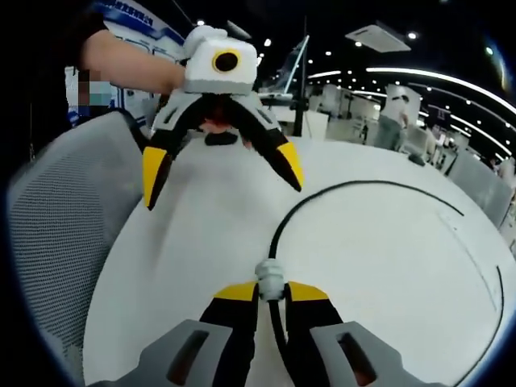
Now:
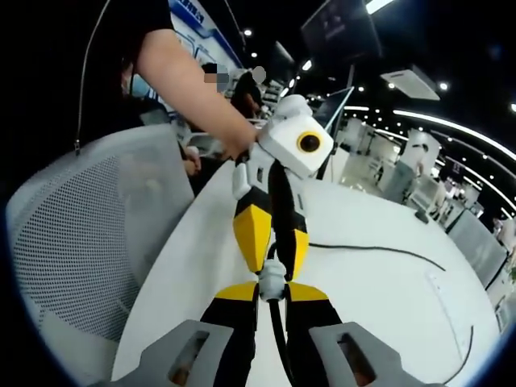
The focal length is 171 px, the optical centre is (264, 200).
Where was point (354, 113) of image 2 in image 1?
[327, 79]
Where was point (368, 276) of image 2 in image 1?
[370, 220]
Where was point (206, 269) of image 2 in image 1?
[161, 244]
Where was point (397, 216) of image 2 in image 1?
[389, 160]
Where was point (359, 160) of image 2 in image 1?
[342, 124]
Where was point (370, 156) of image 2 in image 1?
[352, 118]
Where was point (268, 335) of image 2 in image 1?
hidden
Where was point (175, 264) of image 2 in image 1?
[131, 245]
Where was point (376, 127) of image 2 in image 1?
[353, 89]
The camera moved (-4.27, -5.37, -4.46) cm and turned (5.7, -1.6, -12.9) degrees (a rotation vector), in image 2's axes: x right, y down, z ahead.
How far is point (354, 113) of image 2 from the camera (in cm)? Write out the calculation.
In image 1: (327, 79)
Lens distortion: too large to triangulate
Depth by eye ≈ 461.4 cm
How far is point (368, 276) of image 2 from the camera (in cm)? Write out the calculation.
In image 1: (370, 220)
Lens distortion: too large to triangulate
Depth by eye ≈ 24.6 cm
